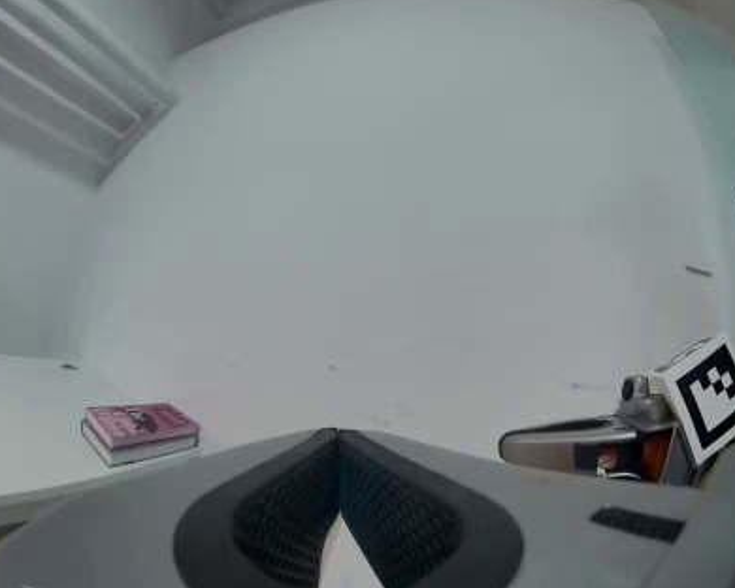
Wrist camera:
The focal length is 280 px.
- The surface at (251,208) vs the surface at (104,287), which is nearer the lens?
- The surface at (251,208).
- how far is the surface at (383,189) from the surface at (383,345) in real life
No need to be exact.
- 14 in.
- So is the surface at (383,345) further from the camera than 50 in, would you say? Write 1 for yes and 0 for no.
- 0
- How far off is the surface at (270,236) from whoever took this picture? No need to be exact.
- 28 in.
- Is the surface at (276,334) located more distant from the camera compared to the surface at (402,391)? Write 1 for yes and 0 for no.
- 1
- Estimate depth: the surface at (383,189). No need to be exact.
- 26 in.
